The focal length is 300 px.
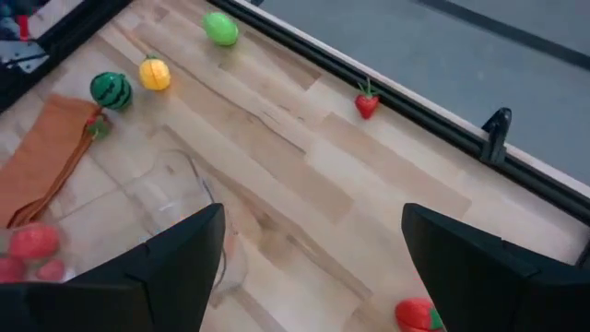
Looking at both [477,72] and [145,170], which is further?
[477,72]

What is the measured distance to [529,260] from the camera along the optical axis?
65 millimetres

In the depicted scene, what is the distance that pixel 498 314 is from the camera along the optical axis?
6.5 centimetres

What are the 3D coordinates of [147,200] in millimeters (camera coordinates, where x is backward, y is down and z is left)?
(-445, 52, 218)

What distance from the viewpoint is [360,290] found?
0.356 metres

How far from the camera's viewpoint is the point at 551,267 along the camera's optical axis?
0.062 meters

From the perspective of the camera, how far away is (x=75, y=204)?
46.1 centimetres

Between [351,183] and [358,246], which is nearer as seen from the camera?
[358,246]

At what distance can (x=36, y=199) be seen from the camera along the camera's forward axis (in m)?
0.457

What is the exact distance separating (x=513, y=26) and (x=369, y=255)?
1.715m

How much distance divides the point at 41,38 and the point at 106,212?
0.411m

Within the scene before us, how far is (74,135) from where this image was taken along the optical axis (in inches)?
19.53

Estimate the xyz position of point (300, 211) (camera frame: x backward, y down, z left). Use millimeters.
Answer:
(-402, 61, -9)

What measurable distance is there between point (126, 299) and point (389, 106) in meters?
0.433

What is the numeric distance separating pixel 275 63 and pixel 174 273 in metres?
0.475

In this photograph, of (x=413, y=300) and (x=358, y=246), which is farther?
(x=358, y=246)

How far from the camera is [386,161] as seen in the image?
408mm

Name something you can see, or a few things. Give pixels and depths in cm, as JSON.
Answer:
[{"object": "green fruit", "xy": [219, 27], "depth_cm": 49.1}]
